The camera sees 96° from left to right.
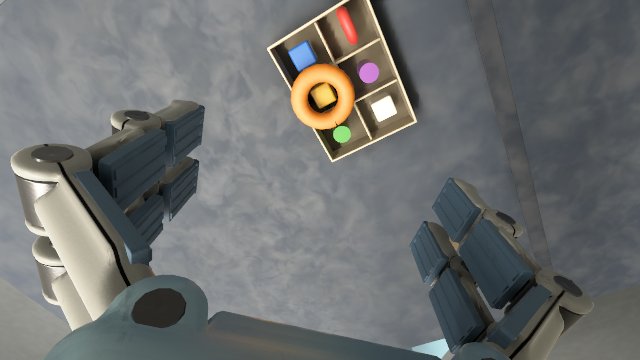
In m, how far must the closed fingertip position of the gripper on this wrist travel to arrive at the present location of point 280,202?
0.32

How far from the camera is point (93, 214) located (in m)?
0.06

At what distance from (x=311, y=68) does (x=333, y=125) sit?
0.227ft

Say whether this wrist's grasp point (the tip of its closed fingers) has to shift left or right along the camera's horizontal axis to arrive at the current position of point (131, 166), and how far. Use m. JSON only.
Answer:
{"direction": "left", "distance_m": 0.055}

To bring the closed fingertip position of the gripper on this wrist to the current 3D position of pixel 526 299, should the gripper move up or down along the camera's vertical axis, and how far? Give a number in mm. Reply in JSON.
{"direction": "down", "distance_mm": 30}

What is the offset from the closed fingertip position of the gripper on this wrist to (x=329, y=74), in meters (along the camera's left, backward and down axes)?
(-0.011, -0.173, -0.119)

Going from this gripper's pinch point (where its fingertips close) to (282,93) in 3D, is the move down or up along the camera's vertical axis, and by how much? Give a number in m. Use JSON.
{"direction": "up", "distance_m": 0.115}

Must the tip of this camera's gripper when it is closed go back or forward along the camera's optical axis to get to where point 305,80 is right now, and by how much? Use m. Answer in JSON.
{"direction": "forward", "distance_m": 0.175}

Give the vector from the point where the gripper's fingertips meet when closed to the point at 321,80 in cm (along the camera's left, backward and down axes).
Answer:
(-0.2, -17.9, -11.4)

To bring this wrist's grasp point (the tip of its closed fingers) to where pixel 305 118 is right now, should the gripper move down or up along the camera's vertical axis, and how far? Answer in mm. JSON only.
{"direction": "up", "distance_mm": 75}

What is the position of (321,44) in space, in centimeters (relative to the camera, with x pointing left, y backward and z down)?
(-0.2, -35.0, -16.3)

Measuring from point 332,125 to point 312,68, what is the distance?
0.224 feet

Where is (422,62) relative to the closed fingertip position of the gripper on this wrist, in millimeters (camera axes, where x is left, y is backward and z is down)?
(-127, -209, -147)

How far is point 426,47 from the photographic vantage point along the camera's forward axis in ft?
1.15

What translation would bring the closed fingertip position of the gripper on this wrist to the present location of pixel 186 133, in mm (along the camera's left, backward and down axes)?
(54, 30, -21)

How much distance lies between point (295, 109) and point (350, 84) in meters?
0.07

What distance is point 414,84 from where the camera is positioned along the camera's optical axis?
371 millimetres

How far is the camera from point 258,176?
44.1 centimetres

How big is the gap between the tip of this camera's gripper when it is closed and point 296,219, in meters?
0.34

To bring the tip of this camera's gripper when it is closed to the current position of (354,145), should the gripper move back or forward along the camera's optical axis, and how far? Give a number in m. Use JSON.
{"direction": "forward", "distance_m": 0.244}
